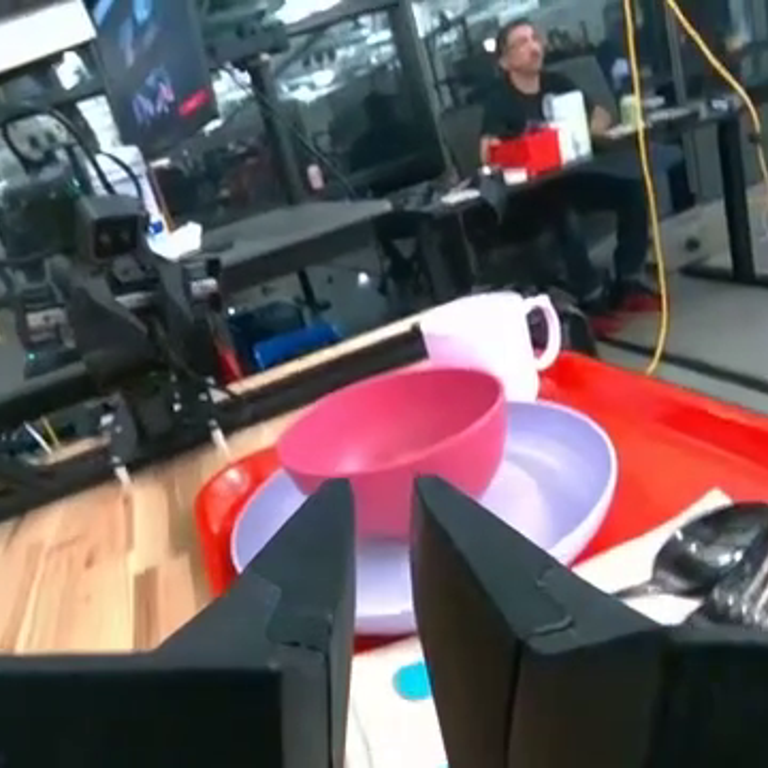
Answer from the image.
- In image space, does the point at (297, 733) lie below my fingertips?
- Yes.
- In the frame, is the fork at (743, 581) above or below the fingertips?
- Below.
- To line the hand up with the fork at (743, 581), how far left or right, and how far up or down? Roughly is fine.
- 19 centimetres to the right / 14 centimetres down.
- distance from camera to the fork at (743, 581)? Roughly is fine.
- 32 centimetres.
